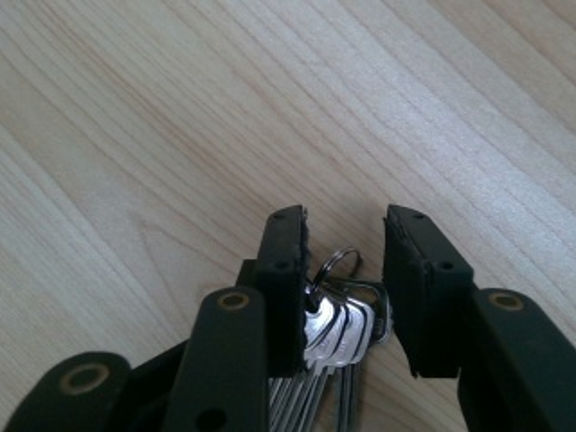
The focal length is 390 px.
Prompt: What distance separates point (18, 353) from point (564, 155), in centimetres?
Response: 18.9 cm

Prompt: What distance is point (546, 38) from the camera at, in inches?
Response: 4.3 in

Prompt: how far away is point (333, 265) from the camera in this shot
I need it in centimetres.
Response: 11.1 cm

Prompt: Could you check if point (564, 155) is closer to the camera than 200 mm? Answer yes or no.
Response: yes

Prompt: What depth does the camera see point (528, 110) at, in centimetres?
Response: 11.0 cm

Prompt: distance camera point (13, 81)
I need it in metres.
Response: 0.138 m

